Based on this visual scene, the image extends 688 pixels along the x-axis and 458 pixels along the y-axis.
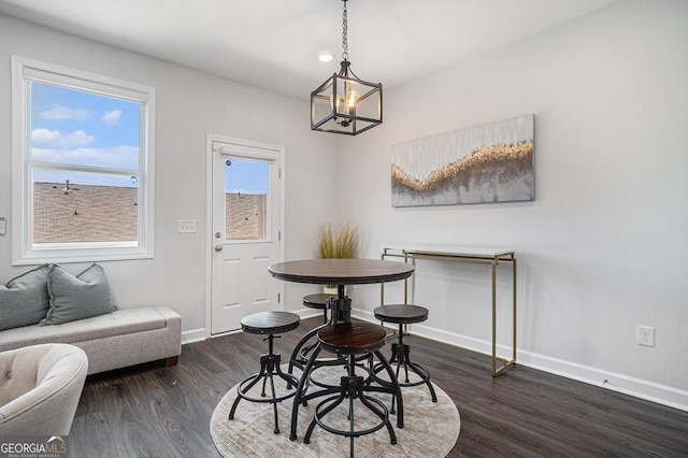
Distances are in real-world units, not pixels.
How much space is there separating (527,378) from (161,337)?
2899 mm

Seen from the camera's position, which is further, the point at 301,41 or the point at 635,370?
the point at 301,41

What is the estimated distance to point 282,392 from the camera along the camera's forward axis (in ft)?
8.05

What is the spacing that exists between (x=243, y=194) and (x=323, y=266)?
2015 mm

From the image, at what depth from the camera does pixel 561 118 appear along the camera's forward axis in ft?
9.20

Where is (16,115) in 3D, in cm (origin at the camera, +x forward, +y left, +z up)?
(275, 253, 88)

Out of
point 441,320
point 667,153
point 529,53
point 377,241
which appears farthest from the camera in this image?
point 377,241

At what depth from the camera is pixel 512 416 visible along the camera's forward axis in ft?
7.12

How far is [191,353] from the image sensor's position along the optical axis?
10.7 feet

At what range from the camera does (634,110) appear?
2.47 meters

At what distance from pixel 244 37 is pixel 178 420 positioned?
291 centimetres

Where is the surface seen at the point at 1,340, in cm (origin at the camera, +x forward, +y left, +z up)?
(229, 220, -71)

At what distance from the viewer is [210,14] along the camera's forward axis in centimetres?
269

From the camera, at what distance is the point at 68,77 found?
9.78 ft

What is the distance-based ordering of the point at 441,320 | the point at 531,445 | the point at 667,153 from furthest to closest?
the point at 441,320 → the point at 667,153 → the point at 531,445

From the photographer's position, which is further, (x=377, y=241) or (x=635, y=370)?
(x=377, y=241)

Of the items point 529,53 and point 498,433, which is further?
point 529,53

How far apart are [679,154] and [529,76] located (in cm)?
122

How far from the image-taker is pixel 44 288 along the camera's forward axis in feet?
8.77

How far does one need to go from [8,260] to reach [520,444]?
12.2 ft

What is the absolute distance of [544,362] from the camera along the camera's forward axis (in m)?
2.88

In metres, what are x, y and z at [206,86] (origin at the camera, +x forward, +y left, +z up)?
(3.71, 1.43, 1.48)

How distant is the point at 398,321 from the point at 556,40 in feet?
8.35
